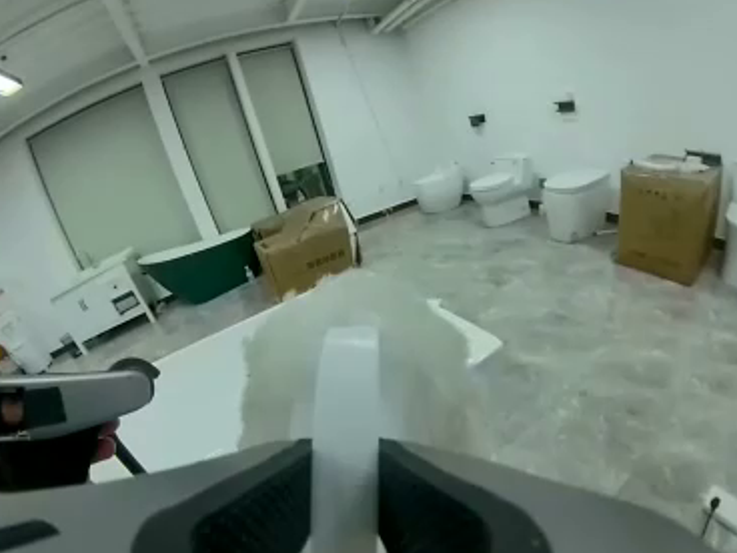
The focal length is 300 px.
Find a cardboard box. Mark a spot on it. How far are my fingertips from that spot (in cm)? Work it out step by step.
Where the fingertips would meet: pixel (326, 436), depth ≈ 10.7 cm
Cardboard box: pixel (305, 245), depth ≈ 246.1 cm
Forward = object depth − fingertip depth = 246.1 − 10.7 = 235.4 cm
Right of the fingertips ≈ -31.9 cm
Down from the fingertips ≈ -45.7 cm
Distance = √(forward² + right² + down²) = √(235.4² + (-31.9)² + (-45.7)²) = 241.9 cm
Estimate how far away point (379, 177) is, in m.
4.069
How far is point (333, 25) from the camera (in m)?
3.281
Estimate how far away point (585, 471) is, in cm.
75.7
